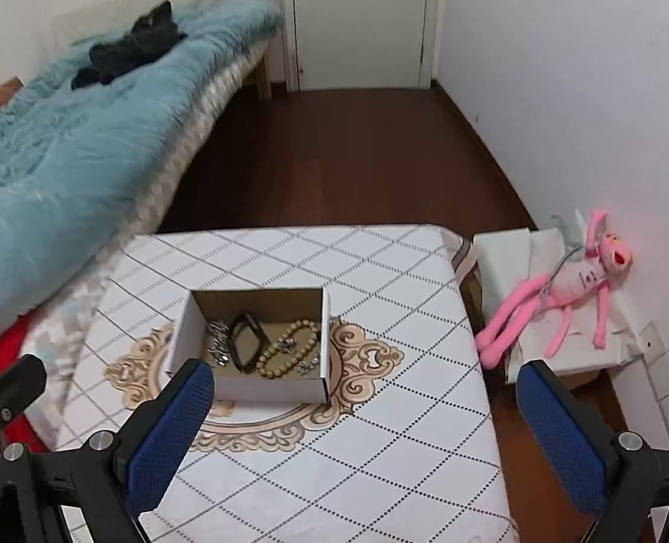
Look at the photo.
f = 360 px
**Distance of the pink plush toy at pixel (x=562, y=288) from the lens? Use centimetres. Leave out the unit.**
73.0

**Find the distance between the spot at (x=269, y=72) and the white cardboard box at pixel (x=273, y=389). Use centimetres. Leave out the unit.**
208.9

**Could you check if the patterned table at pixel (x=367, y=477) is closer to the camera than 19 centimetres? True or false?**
false

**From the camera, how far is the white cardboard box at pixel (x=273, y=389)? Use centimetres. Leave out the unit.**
37.1

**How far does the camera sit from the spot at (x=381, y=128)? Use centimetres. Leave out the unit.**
172.1

